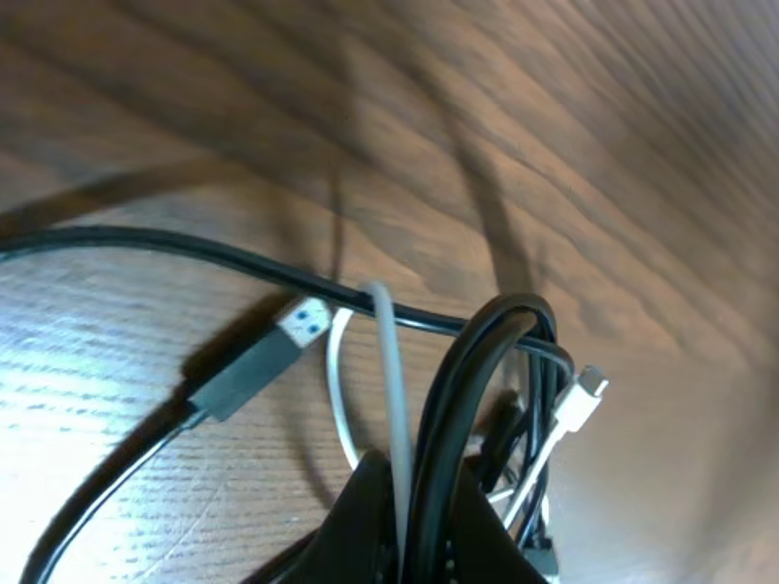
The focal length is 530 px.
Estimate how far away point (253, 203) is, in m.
0.124
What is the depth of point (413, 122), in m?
0.139
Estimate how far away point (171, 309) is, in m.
0.122
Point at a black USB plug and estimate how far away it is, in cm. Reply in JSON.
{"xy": [253, 359], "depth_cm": 13.5}
